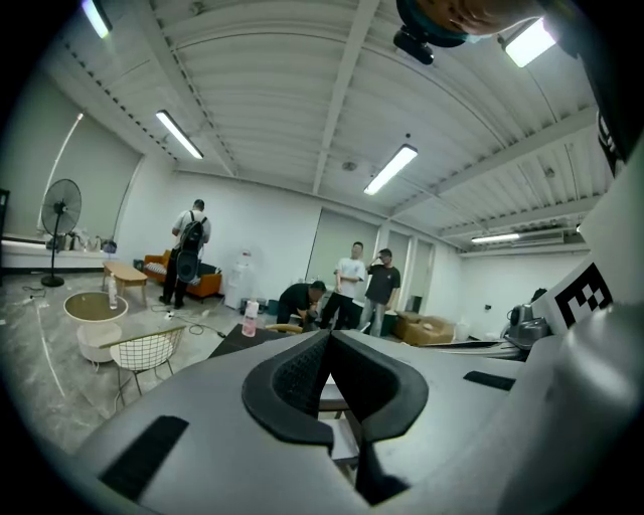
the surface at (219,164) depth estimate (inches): 102.8
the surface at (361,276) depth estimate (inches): 93.5
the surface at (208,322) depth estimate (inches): 67.7
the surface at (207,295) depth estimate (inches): 93.4
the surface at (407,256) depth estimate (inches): 142.6
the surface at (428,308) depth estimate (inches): 139.8
